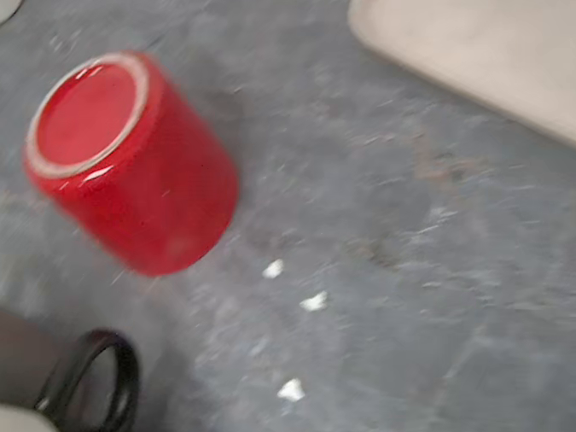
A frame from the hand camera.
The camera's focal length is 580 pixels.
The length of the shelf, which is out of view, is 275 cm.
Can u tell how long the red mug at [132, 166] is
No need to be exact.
12 centimetres end to end.
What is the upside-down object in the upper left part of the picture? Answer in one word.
Cup
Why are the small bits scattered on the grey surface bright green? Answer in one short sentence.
The small bits are white, not bright green.
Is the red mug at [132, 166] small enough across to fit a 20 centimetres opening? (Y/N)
Y
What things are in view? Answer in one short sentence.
There is a red cup, three small white bits, a dark looped handle and a pale flat object on a grey surface.
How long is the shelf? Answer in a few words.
275 cm
